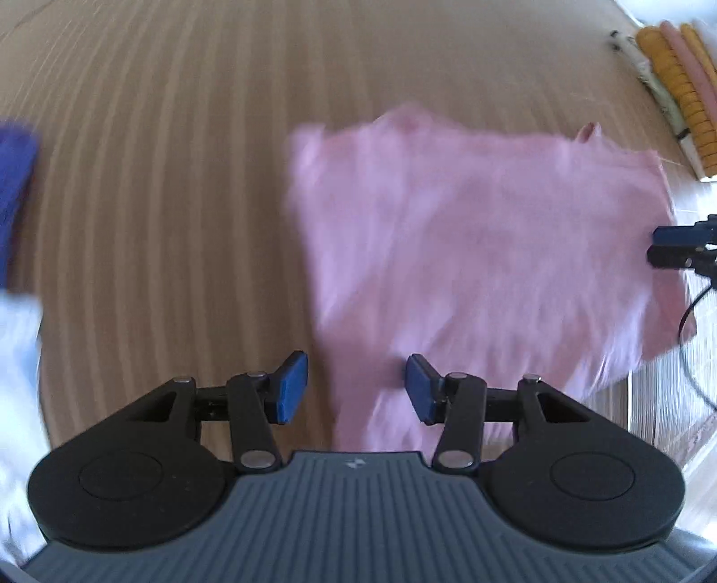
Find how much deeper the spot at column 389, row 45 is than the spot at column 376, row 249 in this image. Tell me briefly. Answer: By about 39 mm.
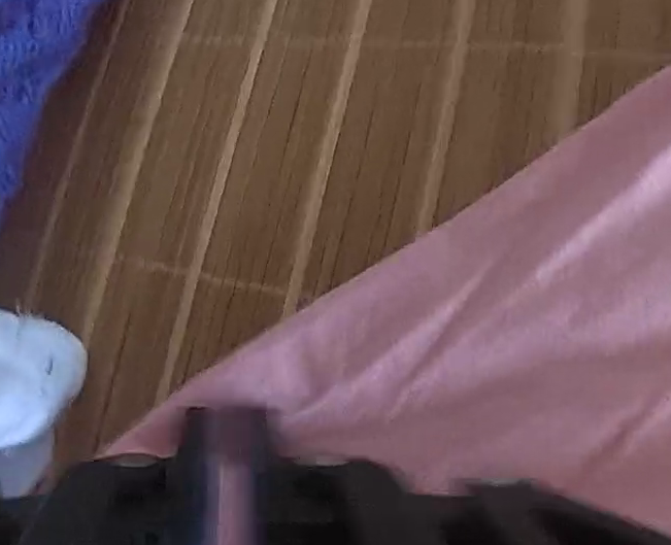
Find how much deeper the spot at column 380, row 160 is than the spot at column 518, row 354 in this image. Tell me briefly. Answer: By about 35 mm.
